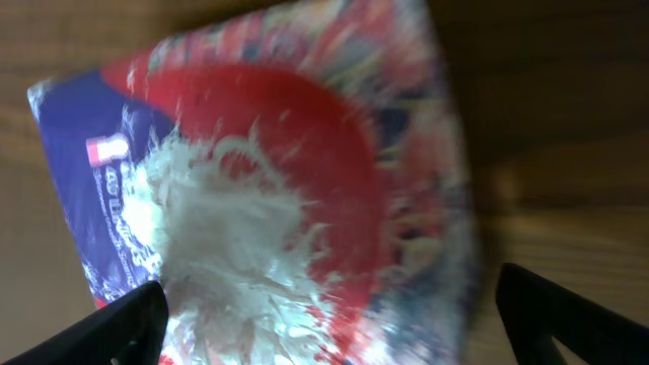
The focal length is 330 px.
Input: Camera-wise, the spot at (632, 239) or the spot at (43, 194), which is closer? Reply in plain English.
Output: In the depth comparison of the spot at (632, 239) and the spot at (43, 194), the closer one is the spot at (632, 239).
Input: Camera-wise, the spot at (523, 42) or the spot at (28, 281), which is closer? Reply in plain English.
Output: In the depth comparison of the spot at (523, 42) and the spot at (28, 281), the closer one is the spot at (523, 42).
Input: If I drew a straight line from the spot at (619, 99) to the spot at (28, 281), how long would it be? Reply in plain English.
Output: In the real scene, the spot at (619, 99) and the spot at (28, 281) are separated by 30.3 cm, point to point.
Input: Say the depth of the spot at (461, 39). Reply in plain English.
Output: Seen from the camera, the spot at (461, 39) lies at a depth of 10.6 cm.
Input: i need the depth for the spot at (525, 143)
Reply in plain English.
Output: Measured from the camera, the spot at (525, 143) is 10.9 cm away.
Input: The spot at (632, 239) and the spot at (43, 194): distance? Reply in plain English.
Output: The spot at (632, 239) and the spot at (43, 194) sit about 26.6 cm from each other.
